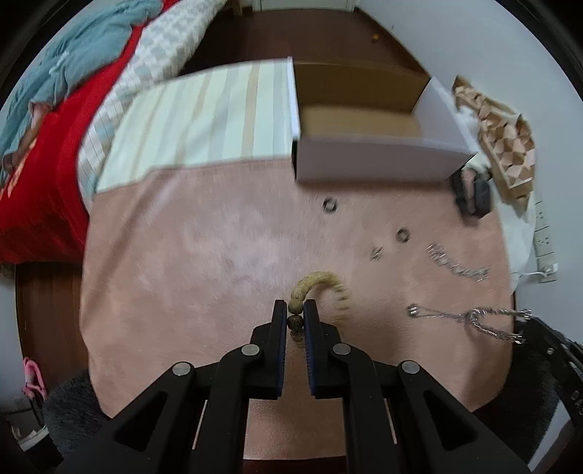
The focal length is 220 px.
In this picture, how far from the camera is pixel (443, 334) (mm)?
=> Roughly 193 mm.
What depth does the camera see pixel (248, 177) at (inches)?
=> Maybe 9.0 in.
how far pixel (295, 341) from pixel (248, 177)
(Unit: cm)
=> Looks like 17.4 cm.
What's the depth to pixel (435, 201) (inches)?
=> The camera is 8.8 in from pixel (435, 201).
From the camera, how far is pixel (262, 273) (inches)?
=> Estimated at 8.2 in.
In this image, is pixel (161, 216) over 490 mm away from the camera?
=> No
